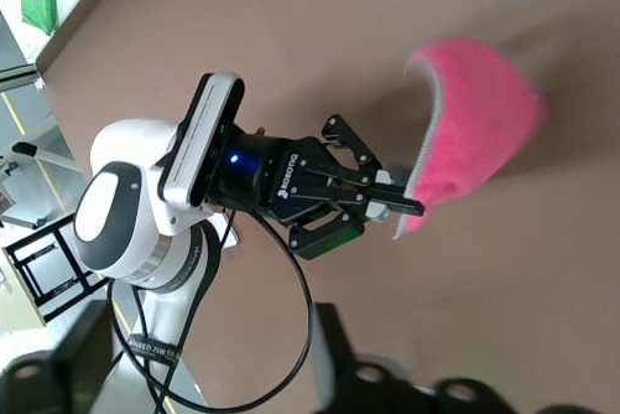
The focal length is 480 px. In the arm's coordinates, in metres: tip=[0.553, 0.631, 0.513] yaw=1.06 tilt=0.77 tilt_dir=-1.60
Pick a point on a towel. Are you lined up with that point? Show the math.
Towel: at (474, 127)
Spot straight below the gripper: (504, 74)
Gap right in the picture ≈ -0.001 m
Gap up in the picture ≈ -0.029 m
Picture right, in the arm's axes = (cos(yaw), sin(yaw)) = (cos(1.06), sin(1.06)) = (0.489, 0.872)
Picture up, in the arm's axes = (-sin(yaw), cos(yaw)) = (-0.872, 0.489)
Move = gap right * picture right + gap up * picture up = -0.001 * (0.489, 0.872) + (-0.029) * (-0.872, 0.489) = (0.025, -0.015) m
New position = tip + move = (0.553, 0.631) + (0.025, -0.015) = (0.578, 0.616) m
Length of the move = sqrt(0.025^2 + (-0.015)^2) = 0.029 m
Lined up (within 0.02 m)? 0.029 >= 0.02, so no
